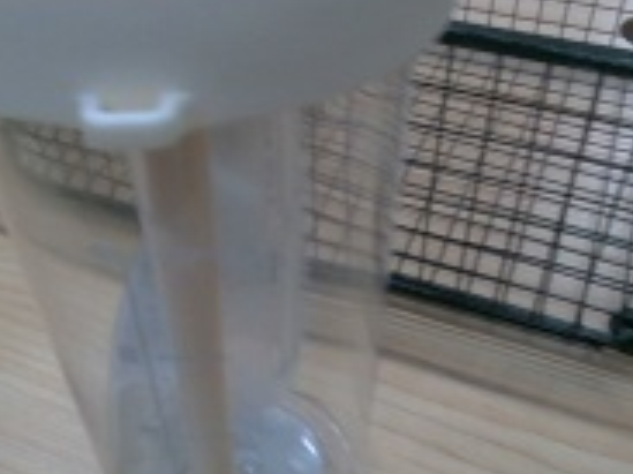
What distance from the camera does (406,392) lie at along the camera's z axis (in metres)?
0.239

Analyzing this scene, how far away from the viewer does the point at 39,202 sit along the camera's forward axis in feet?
0.370

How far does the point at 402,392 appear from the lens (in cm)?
23.9

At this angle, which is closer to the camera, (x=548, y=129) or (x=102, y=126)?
(x=102, y=126)

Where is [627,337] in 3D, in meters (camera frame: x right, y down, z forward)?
(0.101, 0.033, 0.246)

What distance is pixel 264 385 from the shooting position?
0.139m

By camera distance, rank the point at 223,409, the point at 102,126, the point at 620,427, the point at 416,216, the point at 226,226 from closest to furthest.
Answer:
the point at 102,126 → the point at 226,226 → the point at 223,409 → the point at 620,427 → the point at 416,216

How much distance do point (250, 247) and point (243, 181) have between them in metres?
0.012

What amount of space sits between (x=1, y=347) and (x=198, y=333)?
157 mm

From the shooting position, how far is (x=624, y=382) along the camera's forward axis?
0.799 feet

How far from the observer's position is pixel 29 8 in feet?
0.277

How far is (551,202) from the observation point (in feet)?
1.010

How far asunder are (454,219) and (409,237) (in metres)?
0.021

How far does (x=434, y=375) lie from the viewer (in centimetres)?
24.5

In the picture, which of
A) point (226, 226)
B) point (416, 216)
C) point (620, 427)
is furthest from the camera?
point (416, 216)

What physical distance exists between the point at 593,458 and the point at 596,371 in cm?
3.3

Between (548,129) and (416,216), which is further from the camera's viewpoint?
(548,129)

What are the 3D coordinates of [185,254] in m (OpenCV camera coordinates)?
(-0.020, 0.003, 0.111)

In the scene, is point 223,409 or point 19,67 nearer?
point 19,67

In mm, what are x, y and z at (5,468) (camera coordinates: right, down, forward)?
(-93, 69, 218)

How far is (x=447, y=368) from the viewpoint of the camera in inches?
9.71

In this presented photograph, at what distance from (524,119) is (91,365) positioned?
267mm

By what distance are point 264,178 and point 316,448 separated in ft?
0.251
